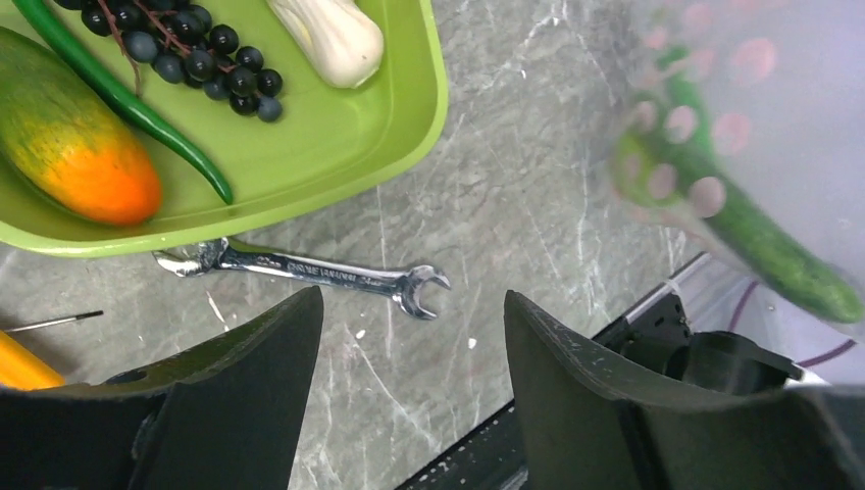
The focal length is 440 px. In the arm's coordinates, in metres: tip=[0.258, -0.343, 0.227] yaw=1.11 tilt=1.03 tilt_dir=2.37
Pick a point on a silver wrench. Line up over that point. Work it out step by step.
Silver wrench: pixel (217, 255)
Where the gripper would land: (296, 285)
Error right in the image ≈ -0.056 m
Error up in the image ≈ 0.020 m
Image right, in the arm's axes = (cos(yaw), sin(yaw)) = (cos(1.11), sin(1.11)) = (0.445, 0.896)
Image up, in the arm's axes = (-sin(yaw), cos(yaw)) = (-0.896, 0.445)
Move = error right × image right + error up × image up = -0.056 × (0.445, 0.896) + 0.020 × (-0.896, 0.445) = (-0.043, -0.041) m
Goal = tip + move = (0.258, -0.343) + (-0.043, -0.041) = (0.215, -0.384) m
Length of the move = √((-0.043)² + (-0.041)²) = 0.059 m
Lined up already (within 0.02 m)? 0.059 ≥ 0.02, so no
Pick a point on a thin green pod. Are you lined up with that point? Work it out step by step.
Thin green pod: pixel (134, 104)
Where the gripper would land: (296, 285)
Error right in the image ≈ -0.108 m
Error up in the image ≈ 0.115 m
Image right, in the arm's axes = (cos(yaw), sin(yaw)) = (cos(1.11), sin(1.11)) = (0.445, 0.896)
Image up, in the arm's axes = (-sin(yaw), cos(yaw)) = (-0.896, 0.445)
Move = error right × image right + error up × image up = -0.108 × (0.445, 0.896) + 0.115 × (-0.896, 0.445) = (-0.151, -0.046) m
Goal = tip + move = (0.258, -0.343) + (-0.151, -0.046) = (0.107, -0.389) m
Length of the move = √((-0.151)² + (-0.046)²) = 0.158 m
Lined up (within 0.02 m)? 0.158 ≥ 0.02, so no
